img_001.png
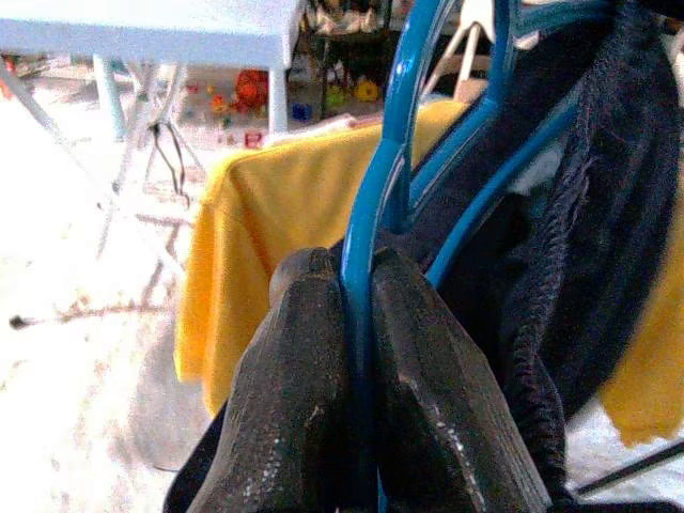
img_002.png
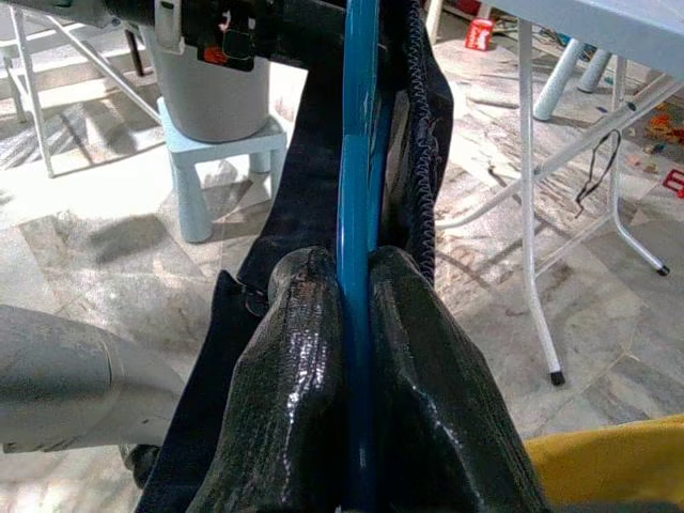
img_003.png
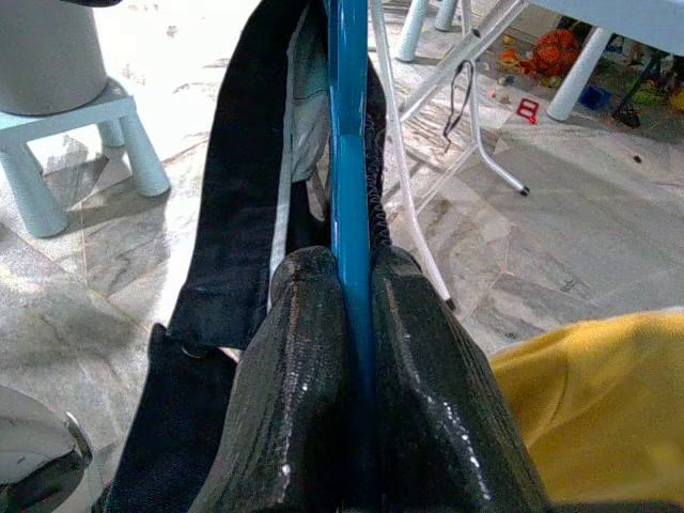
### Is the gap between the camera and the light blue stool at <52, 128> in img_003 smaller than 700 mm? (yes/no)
No.

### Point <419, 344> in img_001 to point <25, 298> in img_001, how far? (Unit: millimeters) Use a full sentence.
distance from point <419, 344> in img_001 to point <25, 298> in img_001 is roughly 1356 mm

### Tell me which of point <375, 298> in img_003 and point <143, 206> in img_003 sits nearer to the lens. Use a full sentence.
In the depth comparison of point <375, 298> in img_003 and point <143, 206> in img_003, the closer one is point <375, 298> in img_003.

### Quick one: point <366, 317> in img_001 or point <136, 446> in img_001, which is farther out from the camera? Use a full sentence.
Between point <136, 446> in img_001 and point <366, 317> in img_001, the greater distance from the camera belongs to point <136, 446> in img_001.

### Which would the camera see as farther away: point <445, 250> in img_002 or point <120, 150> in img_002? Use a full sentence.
Seen from the camera, of point <445, 250> in img_002 and point <120, 150> in img_002 the further one is point <120, 150> in img_002.

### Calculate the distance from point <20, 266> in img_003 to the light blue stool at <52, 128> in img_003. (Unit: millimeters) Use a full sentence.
Taking depth into account, point <20, 266> in img_003 and the light blue stool at <52, 128> in img_003 are 325 mm apart.

